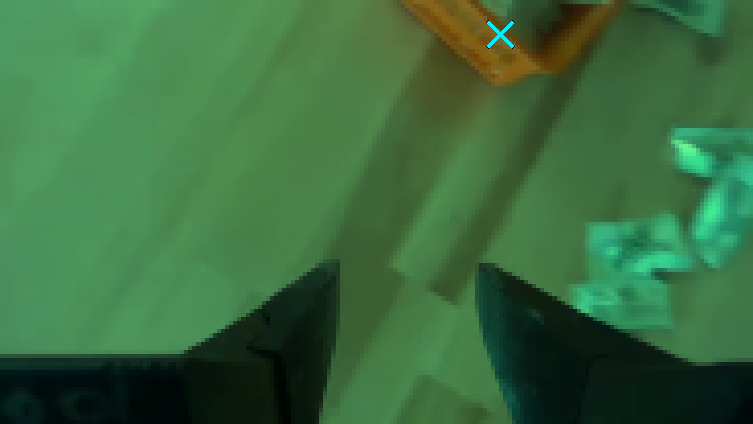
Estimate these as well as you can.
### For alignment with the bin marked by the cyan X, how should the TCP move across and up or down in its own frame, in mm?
The gripper is lined up with the bin marked by the cyan X once it moves 43 mm right and 73 mm up.

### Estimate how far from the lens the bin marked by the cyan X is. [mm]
Measured from the camera, the bin marked by the cyan X is 166 mm away.

